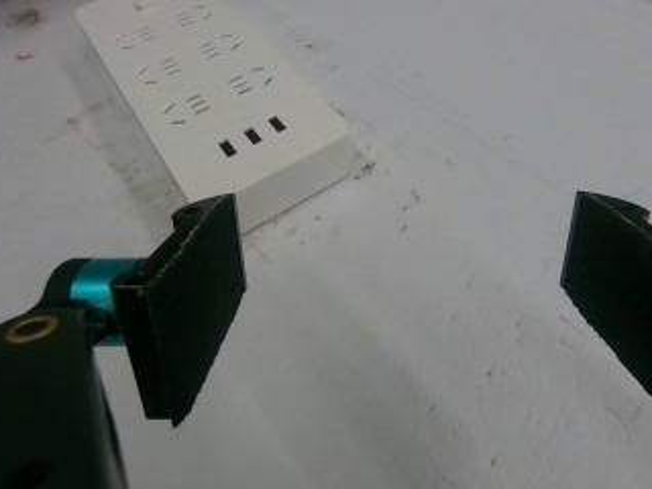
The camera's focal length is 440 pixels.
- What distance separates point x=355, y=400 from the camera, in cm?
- About 17.8 cm.
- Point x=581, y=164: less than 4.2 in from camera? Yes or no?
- No.
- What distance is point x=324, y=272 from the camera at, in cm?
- About 21.2 cm.
